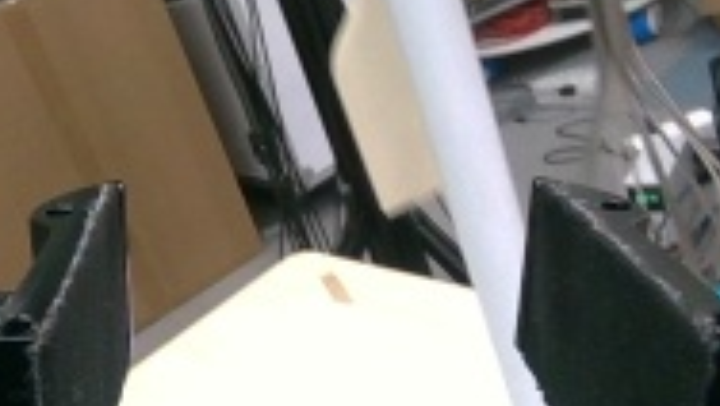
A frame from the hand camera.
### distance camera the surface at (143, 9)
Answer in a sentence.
The depth of the surface at (143, 9) is 2092 millimeters.

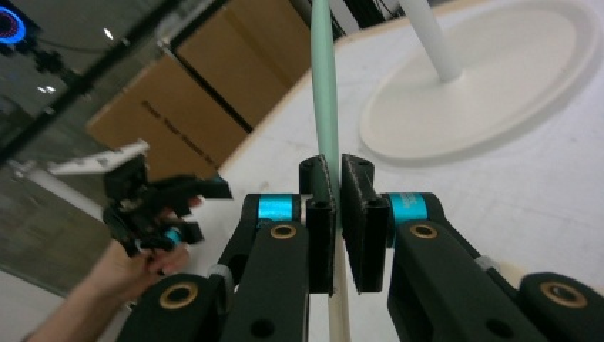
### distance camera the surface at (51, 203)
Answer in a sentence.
The depth of the surface at (51, 203) is 2340 millimeters.

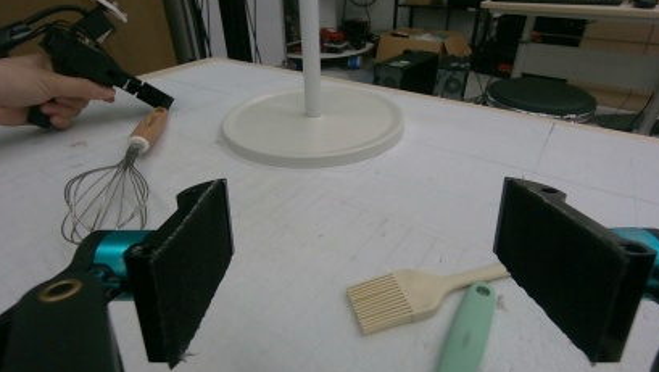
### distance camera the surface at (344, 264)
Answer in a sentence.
The depth of the surface at (344, 264) is 224 millimeters.

